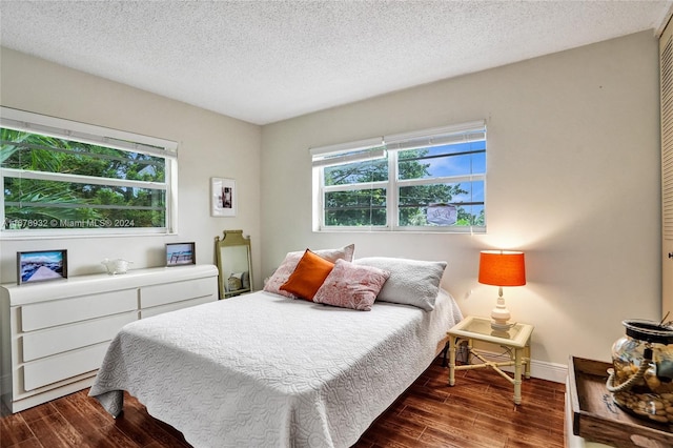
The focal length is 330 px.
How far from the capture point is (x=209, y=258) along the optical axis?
12.4ft

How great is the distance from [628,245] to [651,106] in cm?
93

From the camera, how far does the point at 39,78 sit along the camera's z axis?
2547 mm

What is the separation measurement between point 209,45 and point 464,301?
285cm

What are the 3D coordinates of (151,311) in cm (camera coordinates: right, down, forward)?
(-159, 76, 286)

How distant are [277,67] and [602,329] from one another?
314 cm

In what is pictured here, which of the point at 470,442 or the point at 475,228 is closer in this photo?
the point at 470,442

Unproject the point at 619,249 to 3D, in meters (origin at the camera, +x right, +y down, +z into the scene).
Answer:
(1.95, 0.18, 2.28)

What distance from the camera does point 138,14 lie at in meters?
2.02

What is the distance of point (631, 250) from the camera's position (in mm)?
2246

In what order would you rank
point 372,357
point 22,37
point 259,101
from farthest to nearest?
point 259,101
point 22,37
point 372,357

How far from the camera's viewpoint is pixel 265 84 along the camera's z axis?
3037 mm

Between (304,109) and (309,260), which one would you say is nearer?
(309,260)

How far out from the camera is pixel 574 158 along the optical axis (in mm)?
2430

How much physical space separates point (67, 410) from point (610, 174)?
4.00m

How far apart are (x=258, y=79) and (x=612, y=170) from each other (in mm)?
2837

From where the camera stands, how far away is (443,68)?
274 cm

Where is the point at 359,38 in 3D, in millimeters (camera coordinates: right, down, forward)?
(156, -1279, 2281)

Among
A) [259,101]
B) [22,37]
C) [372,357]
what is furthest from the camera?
[259,101]

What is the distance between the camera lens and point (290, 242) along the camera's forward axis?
4.01 metres

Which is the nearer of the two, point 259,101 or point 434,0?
point 434,0

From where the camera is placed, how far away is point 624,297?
2.27m

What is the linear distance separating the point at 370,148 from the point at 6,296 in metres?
3.08
